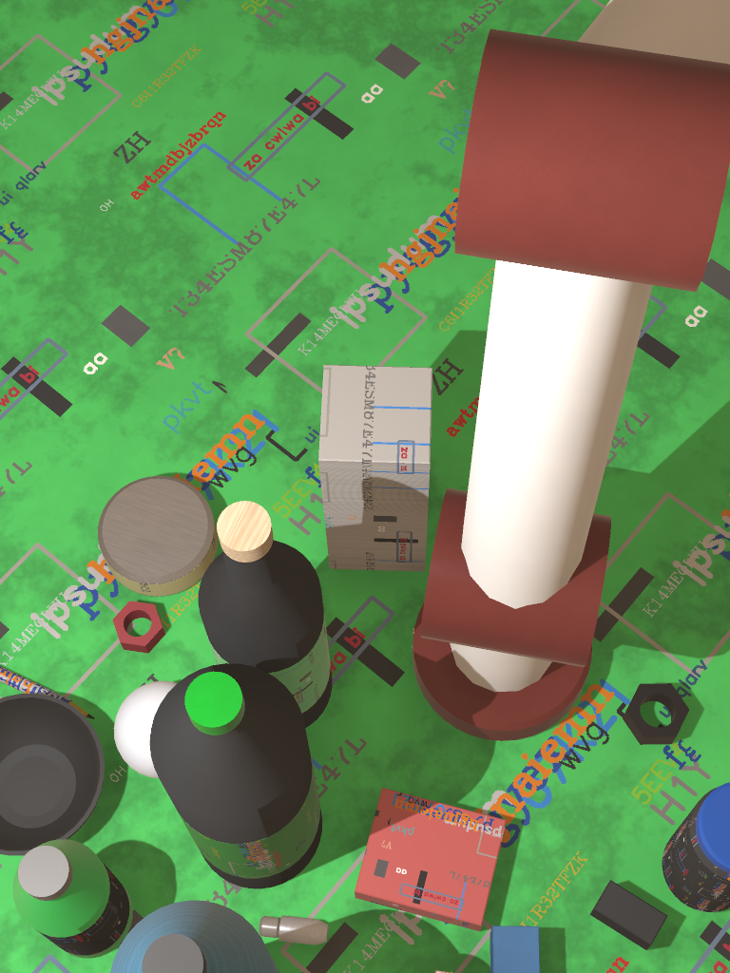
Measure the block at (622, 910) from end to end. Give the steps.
True size ~ 4.3 cm
Edge pixels: (600, 897), (657, 933)
Apparent size = sqrt((657 - 600)**2 + (933 - 897)**2) = 67 px
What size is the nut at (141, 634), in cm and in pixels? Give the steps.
True size ~ 4.0 cm
Edge pixels: (130, 600), (147, 653)
Apparent size = sqrt((147 - 130)**2 + (653 - 600)**2) = 56 px
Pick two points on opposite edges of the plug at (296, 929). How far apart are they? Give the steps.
True size ~ 4.5 cm
Edge pixels: (260, 925), (327, 933)
Apparent size = sqrt((327 - 260)**2 + (933 - 925)**2) = 67 px
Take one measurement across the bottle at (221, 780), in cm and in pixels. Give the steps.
True size ~ 8.7 cm
Edge pixels: (167, 791), (311, 762)
Apparent size = sqrt((311 - 167)**2 + (791 - 762)**2) = 147 px
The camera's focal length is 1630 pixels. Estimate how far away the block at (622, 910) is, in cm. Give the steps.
Distance from the camera = focal length * true size / apparent size = 1630 * 4.3 / 67 = 104.6 cm
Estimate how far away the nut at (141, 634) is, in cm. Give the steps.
Distance from the camera = focal length * true size / apparent size = 1630 * 4.0 / 56 = 116.4 cm
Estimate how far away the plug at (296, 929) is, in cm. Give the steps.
Distance from the camera = focal length * true size / apparent size = 1630 * 4.5 / 67 = 109.5 cm
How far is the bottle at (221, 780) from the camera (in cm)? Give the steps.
Distance from the camera = focal length * true size / apparent size = 1630 * 8.7 / 147 = 96.5 cm
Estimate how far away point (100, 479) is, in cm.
123.8
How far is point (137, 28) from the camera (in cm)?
140.8
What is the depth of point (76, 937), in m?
1.015
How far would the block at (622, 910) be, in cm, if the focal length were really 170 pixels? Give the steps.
Distance from the camera = focal length * true size / apparent size = 170 * 4.3 / 67 = 10.9 cm
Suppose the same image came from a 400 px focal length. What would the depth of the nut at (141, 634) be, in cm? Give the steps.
Distance from the camera = focal length * true size / apparent size = 400 * 4.0 / 56 = 28.6 cm
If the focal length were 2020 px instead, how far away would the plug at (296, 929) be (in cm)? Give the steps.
Distance from the camera = focal length * true size / apparent size = 2020 * 4.5 / 67 = 135.7 cm
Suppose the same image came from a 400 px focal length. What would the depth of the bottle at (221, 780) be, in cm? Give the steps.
Distance from the camera = focal length * true size / apparent size = 400 * 8.7 / 147 = 23.7 cm
